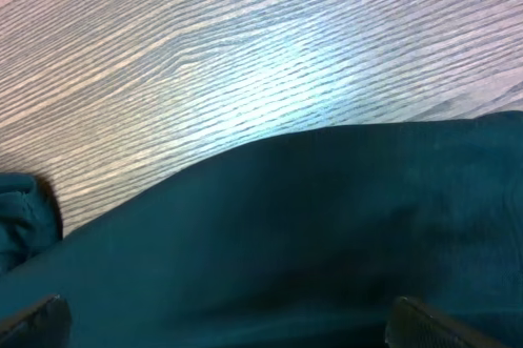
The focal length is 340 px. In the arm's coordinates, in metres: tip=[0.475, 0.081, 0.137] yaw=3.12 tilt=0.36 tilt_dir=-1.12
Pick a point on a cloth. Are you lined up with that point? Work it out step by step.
Cloth: at (235, 278)
Going straight down, the gripper lands at: (263, 220)
Offset right in the image ≈ -0.018 m
Offset up in the image ≈ -0.041 m
Image right, in the arm's axes = (cos(yaw), sin(yaw)) = (cos(3.12), sin(3.12)) = (-1.000, 0.022)
Image up, in the arm's axes = (-sin(yaw), cos(yaw)) = (-0.022, -1.000)
Move = offset right · image right + offset up · image up = -0.018 · (-1.000, 0.022) + (-0.041) · (-0.022, -1.000) = (0.019, 0.041) m
Goal = tip + move = (0.475, 0.081) + (0.019, 0.041) = (0.494, 0.122) m
Distance to move = √(0.019² + 0.041²) = 0.045 m
Lined up (within 0.02 m)? 0.045 ≥ 0.02, so no
